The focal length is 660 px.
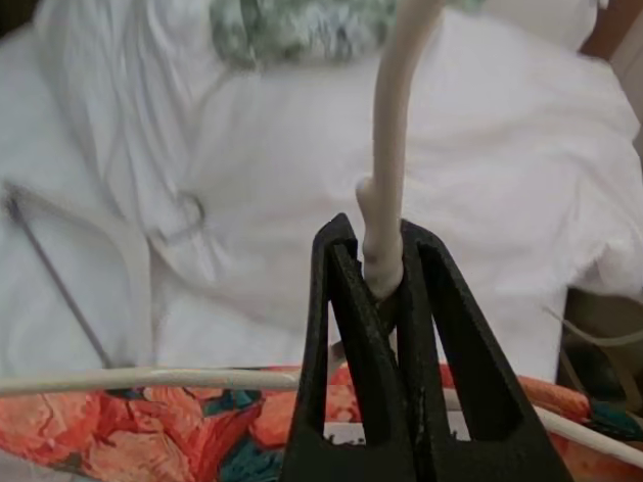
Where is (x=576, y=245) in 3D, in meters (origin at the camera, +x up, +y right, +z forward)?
(-0.008, 0.400, 1.031)

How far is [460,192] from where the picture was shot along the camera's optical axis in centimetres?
96.5

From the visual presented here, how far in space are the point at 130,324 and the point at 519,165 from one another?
2.048 feet

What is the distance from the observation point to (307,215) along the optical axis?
92.7cm

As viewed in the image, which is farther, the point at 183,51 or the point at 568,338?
the point at 568,338

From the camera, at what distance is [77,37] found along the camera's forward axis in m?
1.140

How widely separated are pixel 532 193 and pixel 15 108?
89.3 centimetres

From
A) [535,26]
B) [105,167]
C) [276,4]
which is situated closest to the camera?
[276,4]

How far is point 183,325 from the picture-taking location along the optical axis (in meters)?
0.963

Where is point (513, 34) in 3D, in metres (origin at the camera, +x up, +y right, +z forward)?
(0.333, 0.309, 1.069)

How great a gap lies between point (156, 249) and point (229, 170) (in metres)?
0.167

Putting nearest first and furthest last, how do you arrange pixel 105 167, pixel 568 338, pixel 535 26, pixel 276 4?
pixel 276 4
pixel 105 167
pixel 535 26
pixel 568 338

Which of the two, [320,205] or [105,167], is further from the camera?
[105,167]

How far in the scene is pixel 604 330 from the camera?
145.6 centimetres

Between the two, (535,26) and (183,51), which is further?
(535,26)

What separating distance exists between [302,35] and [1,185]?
54.7cm

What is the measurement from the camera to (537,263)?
1.012 meters

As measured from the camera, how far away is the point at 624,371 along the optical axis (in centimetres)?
154.4

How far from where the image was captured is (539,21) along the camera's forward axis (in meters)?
1.318

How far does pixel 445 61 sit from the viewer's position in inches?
38.48

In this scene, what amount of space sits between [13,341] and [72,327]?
75 mm

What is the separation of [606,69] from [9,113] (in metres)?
1.064

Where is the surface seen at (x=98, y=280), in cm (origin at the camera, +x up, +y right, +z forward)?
(-5.9, -33.0, 98.1)
